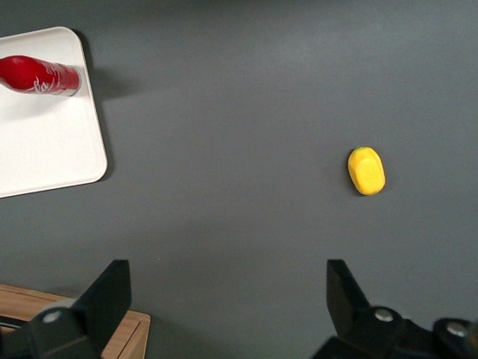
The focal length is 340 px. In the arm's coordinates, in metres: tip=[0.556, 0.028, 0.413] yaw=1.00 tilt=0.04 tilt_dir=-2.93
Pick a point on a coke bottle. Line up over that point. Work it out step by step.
Coke bottle: pixel (27, 75)
Where the gripper would land: (248, 157)
Gap right in the image ≈ -0.292 m
Gap up in the image ≈ 0.131 m
Image right, in the arm's axes = (cos(yaw), sin(yaw)) = (cos(1.00), sin(1.00)) = (0.540, 0.841)
Image up, in the arm's axes = (-sin(yaw), cos(yaw)) = (-0.841, 0.540)
Move = gap right · image right + gap up · image up = -0.292 · (0.540, 0.841) + 0.131 · (-0.841, 0.540) = (-0.268, -0.175) m
Target = tip + move = (0.556, 0.028) + (-0.268, -0.175) = (0.288, -0.147) m
Length of the move = √((-0.268)² + (-0.175)²) = 0.320 m
Lined up to begin with (within 0.02 m)? 0.320 ≥ 0.02, so no
